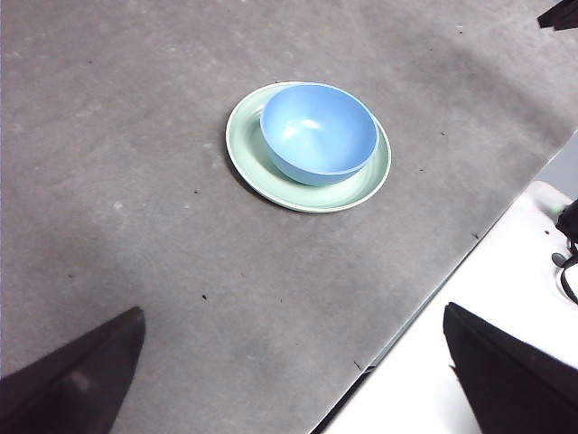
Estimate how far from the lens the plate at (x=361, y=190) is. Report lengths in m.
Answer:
0.494
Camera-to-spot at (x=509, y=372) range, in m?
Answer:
0.089
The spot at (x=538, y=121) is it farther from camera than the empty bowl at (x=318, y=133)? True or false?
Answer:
true
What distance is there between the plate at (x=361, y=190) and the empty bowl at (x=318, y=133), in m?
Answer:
0.092
